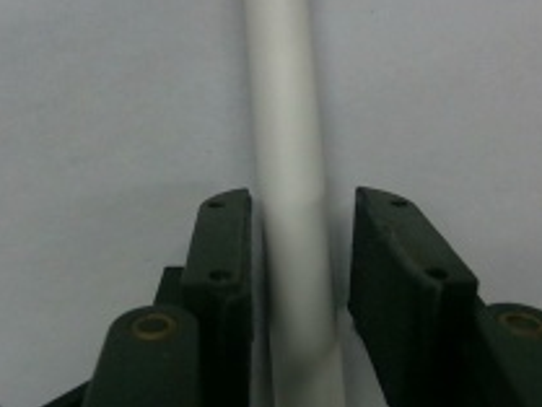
Looking at this photo, is the point at column 462, row 281 or the point at column 123, row 167 farther from where the picture was taken?
point at column 123, row 167

Looking at this photo, is the point at column 486, row 32 or the point at column 335, row 405 farther from where the picture was taken?
point at column 486, row 32

Looking at this photo, is the point at column 426, row 351 or the point at column 385, row 29 farther from where the picture was taken?
point at column 385, row 29

Find the distance between the point at column 392, row 294 and the camera. I need it in meters. Number only.
0.075

